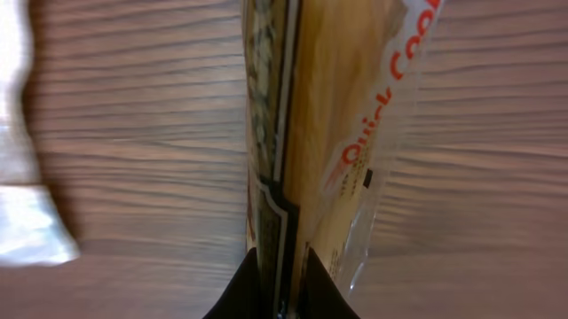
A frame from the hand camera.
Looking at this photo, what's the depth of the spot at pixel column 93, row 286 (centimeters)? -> approximately 21.0 centimeters
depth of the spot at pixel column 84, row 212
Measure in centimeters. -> approximately 19.7 centimeters
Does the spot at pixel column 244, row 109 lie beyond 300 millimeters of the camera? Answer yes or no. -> no
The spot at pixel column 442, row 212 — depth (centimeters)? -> approximately 20.0 centimeters
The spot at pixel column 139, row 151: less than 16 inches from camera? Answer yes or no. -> yes
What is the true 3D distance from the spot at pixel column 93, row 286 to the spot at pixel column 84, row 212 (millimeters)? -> approximately 59 millimeters
